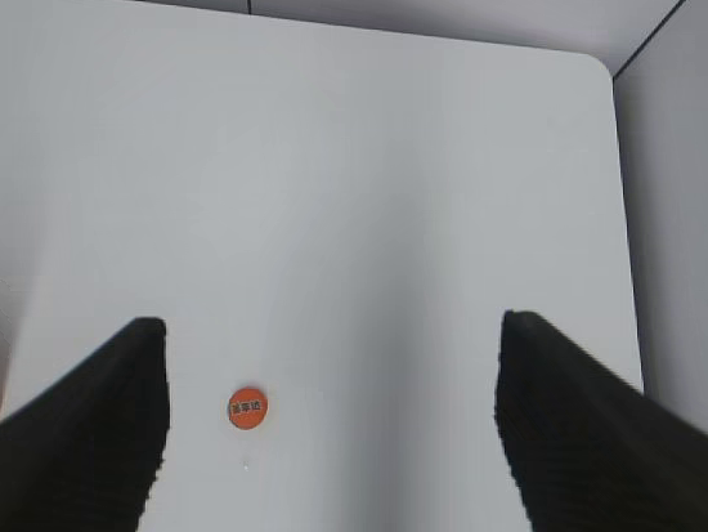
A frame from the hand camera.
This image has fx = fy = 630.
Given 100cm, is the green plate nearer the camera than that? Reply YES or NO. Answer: I can't answer that: there isn't a green plate in the photo.
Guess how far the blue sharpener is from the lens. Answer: I can't spot any blue sharpener.
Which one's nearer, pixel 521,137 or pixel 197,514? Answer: pixel 197,514
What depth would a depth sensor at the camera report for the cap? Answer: 49.2cm
